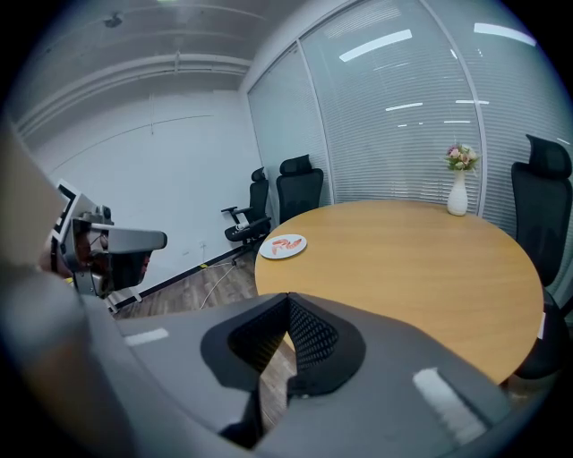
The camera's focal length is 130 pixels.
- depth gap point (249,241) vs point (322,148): 29.5 inches
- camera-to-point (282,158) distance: 56.5 inches
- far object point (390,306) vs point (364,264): point (364,264)
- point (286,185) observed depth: 50.9 inches
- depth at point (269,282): 11.3 inches
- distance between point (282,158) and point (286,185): 15.6 inches
